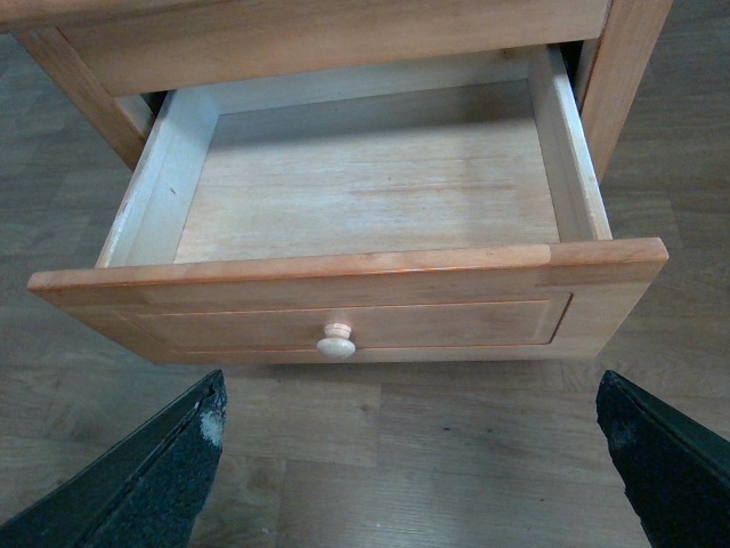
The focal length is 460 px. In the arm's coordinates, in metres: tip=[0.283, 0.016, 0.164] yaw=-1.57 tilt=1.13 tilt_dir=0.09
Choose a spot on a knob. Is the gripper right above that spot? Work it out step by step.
Knob: at (335, 345)
Where the gripper would land: (455, 546)
Offset right in the picture ~ -0.057 m
Offset up in the picture ~ 0.088 m
Picture right, in the arm's axes = (cos(yaw), sin(yaw)) = (cos(-1.57), sin(-1.57)) = (0.001, -1.000)
Picture up, in the arm's axes = (-sin(yaw), cos(yaw)) = (1.000, 0.001)
Move = offset right * picture right + offset up * picture up = -0.057 * (0.001, -1.000) + 0.088 * (1.000, 0.001) = (0.088, 0.057) m
Goal = tip + move = (0.283, 0.016) + (0.088, 0.057) = (0.371, 0.073) m
Distance to move = sqrt(0.088**2 + 0.057**2) = 0.105 m
Lined up (within 0.02 m)? 0.105 >= 0.02, so no
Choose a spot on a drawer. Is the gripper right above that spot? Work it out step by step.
Drawer: at (412, 204)
Where the gripper would land: (455, 546)
Offset right in the picture ~ -0.006 m
Offset up in the picture ~ 0.235 m
Picture right, in the arm's axes = (cos(yaw), sin(yaw)) = (cos(-1.57), sin(-1.57)) = (0.001, -1.000)
Picture up, in the arm's axes = (-sin(yaw), cos(yaw)) = (1.000, 0.001)
Move = offset right * picture right + offset up * picture up = -0.006 * (0.001, -1.000) + 0.235 * (1.000, 0.001) = (0.235, 0.006) m
Goal = tip + move = (0.283, 0.016) + (0.235, 0.006) = (0.518, 0.022) m
Distance to move = sqrt(0.235**2 + 0.006**2) = 0.235 m
Lined up (within 0.02 m)? 0.235 >= 0.02, so no
